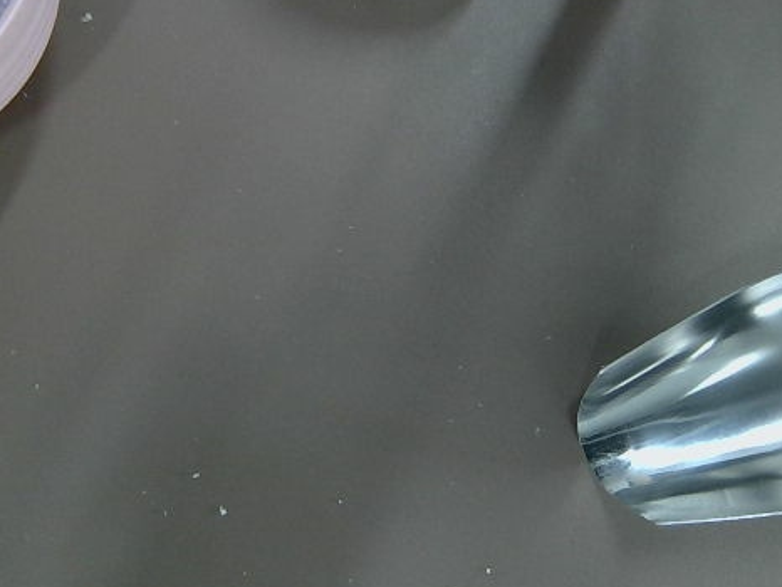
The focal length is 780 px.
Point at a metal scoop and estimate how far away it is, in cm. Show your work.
Position in the image: (752, 411)
Edge pixels: (731, 296), (756, 516)
Size in pixels = √((756 - 731)² + (516 - 296)²) = 221 px
Actual size ≈ 9.3 cm
Distance from the camera = focal length · actual size / size in pixels = 780 · 9.3 / 221 = 32.8 cm
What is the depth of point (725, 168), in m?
0.382
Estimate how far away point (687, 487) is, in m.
0.334
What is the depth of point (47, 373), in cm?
35.2
